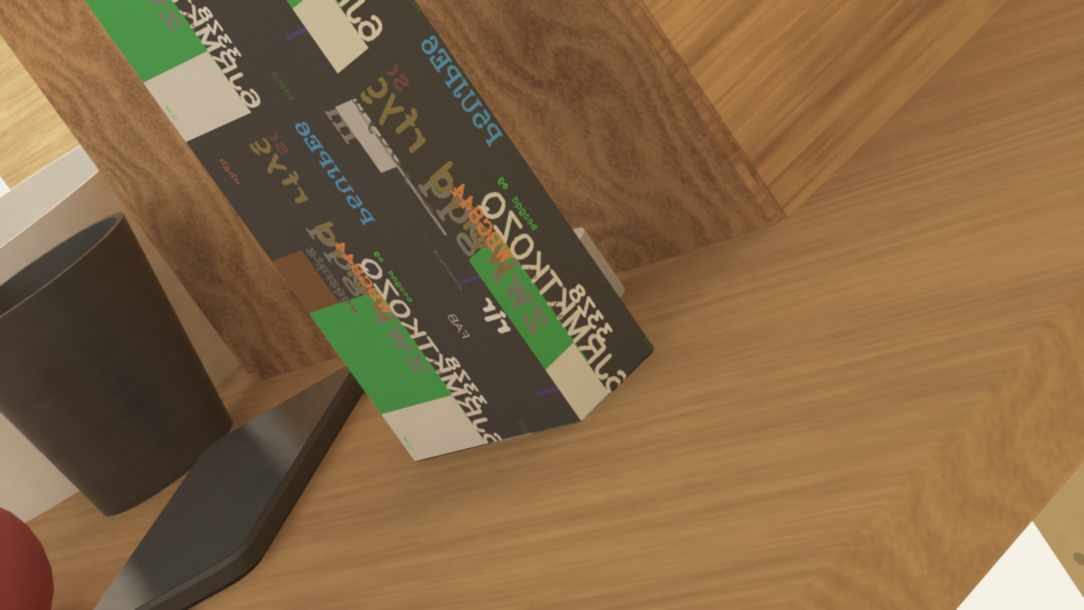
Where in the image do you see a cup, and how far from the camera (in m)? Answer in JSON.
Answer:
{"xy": [104, 369], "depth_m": 1.099}

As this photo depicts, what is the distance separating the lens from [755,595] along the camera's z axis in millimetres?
669

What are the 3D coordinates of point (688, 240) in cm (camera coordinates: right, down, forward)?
(4.5, -2.0, 95.5)

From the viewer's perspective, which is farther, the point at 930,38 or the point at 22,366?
the point at 22,366

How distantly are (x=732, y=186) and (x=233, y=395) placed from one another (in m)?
0.322

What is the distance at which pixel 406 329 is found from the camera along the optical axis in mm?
894

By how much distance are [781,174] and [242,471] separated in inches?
8.65

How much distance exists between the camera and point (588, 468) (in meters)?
0.824

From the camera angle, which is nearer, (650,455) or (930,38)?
(650,455)

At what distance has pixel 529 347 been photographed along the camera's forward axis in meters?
0.859

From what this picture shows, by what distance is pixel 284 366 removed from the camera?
1.160m

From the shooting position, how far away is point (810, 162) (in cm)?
93.1

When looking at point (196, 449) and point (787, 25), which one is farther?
point (196, 449)

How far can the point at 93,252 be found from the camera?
3.595 ft

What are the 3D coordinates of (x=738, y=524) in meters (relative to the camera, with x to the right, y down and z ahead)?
(0.045, 0.051, 0.715)

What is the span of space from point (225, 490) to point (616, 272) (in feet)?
0.487

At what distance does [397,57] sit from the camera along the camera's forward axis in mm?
851
